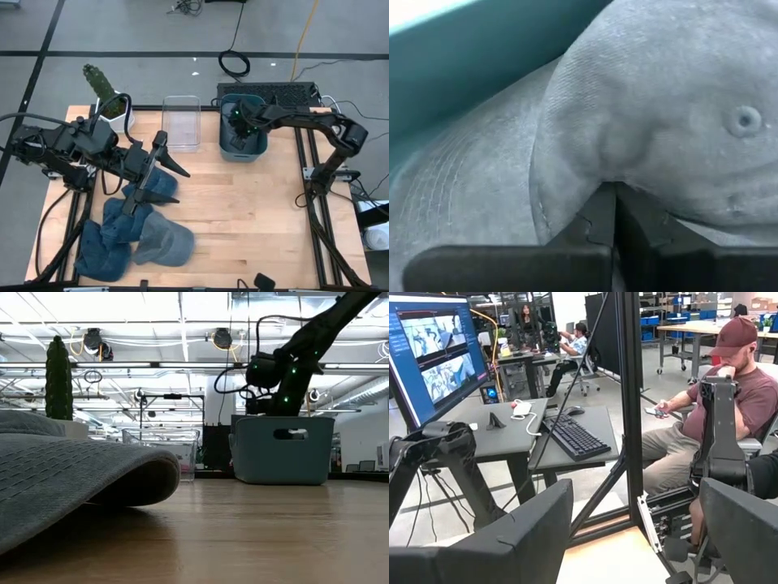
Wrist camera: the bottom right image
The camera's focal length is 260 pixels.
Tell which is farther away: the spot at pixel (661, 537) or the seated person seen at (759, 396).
It would be the seated person seen at (759, 396).

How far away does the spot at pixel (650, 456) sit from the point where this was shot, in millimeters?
Approximately 1666 mm.

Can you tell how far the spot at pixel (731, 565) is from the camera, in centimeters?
About 7.9 cm.

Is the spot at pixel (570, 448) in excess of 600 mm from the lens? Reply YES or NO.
YES

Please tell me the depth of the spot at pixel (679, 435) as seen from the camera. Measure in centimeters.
I'd estimate 155.6 cm.

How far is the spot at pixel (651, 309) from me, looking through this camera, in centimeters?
It's roughly 529.9 cm from the lens.

